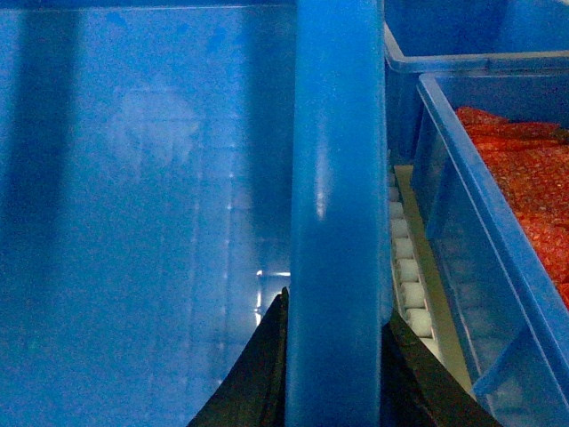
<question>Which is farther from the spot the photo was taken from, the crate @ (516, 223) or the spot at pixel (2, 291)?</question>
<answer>The crate @ (516, 223).</answer>
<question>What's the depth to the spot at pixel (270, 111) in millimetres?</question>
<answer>~238 mm.</answer>
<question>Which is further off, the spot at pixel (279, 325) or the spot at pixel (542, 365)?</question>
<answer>The spot at pixel (542, 365).</answer>
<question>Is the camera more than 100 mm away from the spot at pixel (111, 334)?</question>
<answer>Yes.</answer>
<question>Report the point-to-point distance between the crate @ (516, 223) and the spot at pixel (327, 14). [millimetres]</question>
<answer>~239 mm.</answer>
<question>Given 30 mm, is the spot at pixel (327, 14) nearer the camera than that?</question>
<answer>No.</answer>
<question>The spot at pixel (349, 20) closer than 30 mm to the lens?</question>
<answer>No.</answer>
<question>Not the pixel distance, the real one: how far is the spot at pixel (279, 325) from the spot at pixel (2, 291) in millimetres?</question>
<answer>~215 mm.</answer>
